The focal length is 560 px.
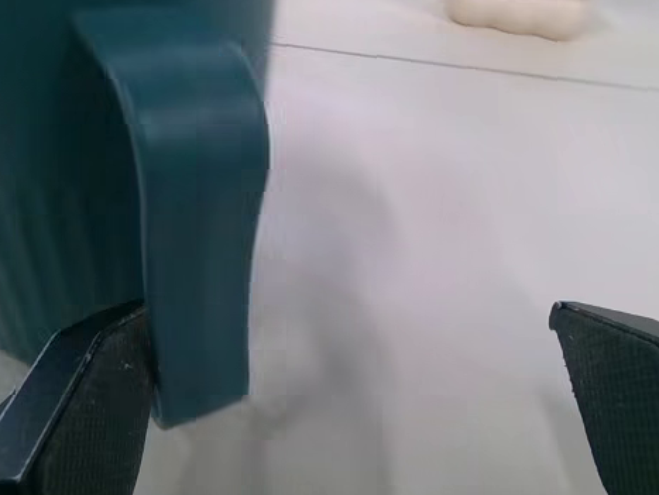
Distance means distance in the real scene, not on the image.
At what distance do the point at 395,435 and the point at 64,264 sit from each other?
0.249 feet

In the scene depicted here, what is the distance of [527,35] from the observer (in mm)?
366

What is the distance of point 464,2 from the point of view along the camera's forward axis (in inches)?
14.20

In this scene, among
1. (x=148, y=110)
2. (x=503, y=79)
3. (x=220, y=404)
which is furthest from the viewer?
(x=503, y=79)

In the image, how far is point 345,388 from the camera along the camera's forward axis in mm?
127

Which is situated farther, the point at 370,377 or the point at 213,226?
the point at 370,377

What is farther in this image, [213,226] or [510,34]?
[510,34]

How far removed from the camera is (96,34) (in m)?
0.066

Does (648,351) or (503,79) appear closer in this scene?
(648,351)

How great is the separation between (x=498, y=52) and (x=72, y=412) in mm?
326

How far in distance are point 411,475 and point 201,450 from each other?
4.3 centimetres

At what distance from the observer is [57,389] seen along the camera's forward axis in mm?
61

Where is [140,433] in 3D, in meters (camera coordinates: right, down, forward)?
(-0.027, 0.027, 0.077)

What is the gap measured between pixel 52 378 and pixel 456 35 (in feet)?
1.094

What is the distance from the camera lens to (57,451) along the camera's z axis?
0.057 metres

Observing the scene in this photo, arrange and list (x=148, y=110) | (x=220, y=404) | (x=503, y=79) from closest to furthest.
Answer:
(x=148, y=110), (x=220, y=404), (x=503, y=79)

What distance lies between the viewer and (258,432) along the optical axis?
0.115m

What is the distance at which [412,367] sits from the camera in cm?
13.5

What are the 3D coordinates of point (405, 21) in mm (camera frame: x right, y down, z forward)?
(46, -137, 352)

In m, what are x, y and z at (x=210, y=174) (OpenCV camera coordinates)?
(-0.015, -0.009, 0.070)

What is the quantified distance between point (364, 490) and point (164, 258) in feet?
0.218

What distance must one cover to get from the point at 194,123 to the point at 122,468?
46 millimetres

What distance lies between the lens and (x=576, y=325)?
9.5cm
